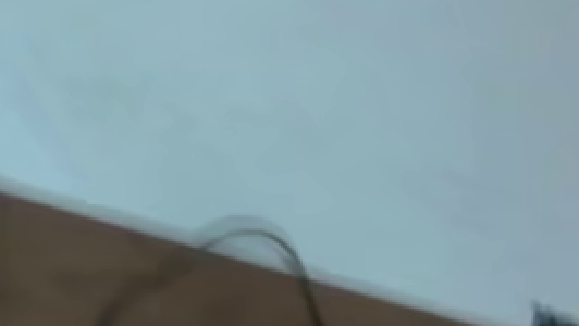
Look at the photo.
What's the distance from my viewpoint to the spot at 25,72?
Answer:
Approx. 25.3 inches
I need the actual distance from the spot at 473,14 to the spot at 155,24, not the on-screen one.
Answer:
Approx. 10.4 inches
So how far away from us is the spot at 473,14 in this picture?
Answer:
Approx. 23.9 inches
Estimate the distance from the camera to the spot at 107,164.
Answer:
Approx. 27.1 inches
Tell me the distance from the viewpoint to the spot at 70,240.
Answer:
Approx. 26.0 inches
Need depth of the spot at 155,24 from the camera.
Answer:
Approx. 24.3 inches
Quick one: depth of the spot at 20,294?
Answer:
Approx. 22.9 inches
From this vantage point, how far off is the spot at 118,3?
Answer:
Approx. 23.9 inches
